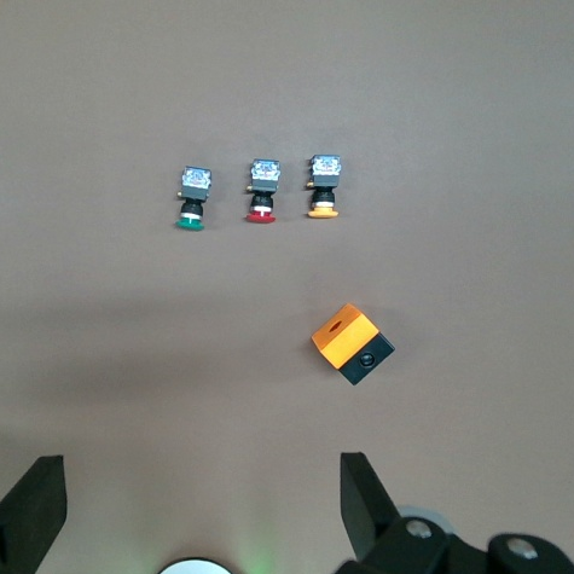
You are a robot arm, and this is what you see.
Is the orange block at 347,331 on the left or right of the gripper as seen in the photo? The orange block at 347,331 lies to the gripper's right.
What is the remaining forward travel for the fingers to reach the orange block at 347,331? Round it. Only counting the approach direction, the orange block at 347,331 is forward of the fingertip plane by 16 in.
